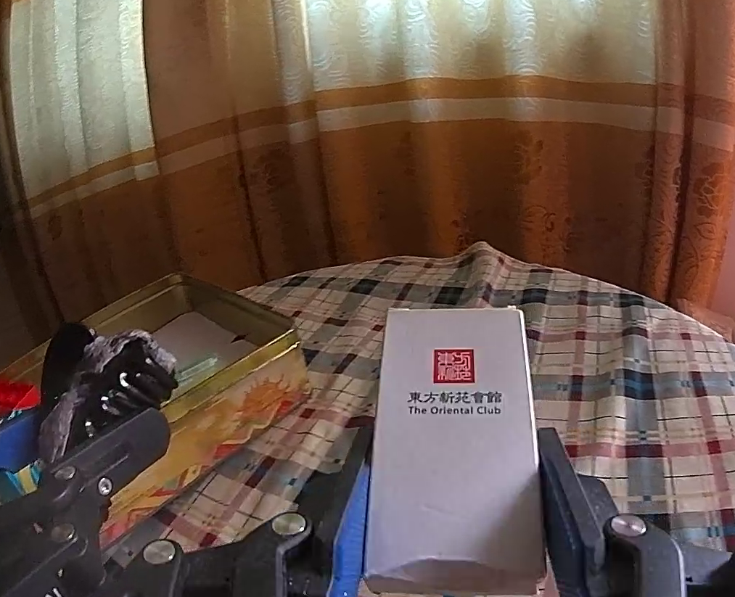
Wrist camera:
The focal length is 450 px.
Say which is nearer to the lens: the surface at (726, 12) or the surface at (204, 6). Format: JSON
=> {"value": "surface at (726, 12)"}
Estimate how far from the lens the surface at (192, 290) is. Report lengths in cm. Round it. Format: JSON
=> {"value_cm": 39}
How much farther from the viewer is the surface at (618, 255) than the surface at (185, 531)? Report lengths in cm. Round it. Format: JSON
=> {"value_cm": 37}
How far into the scene is the surface at (352, 274), counting from the camera? Report lengths in cm. Round it. Format: JSON
=> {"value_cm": 44}
Depth estimate for the surface at (344, 558), please. Report lengths in cm. Round it. Format: JSON
=> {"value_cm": 7}
Distance from the surface at (344, 558) to the surface at (185, 531)? Report lengths in cm. Round it. Format: JSON
=> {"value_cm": 18}
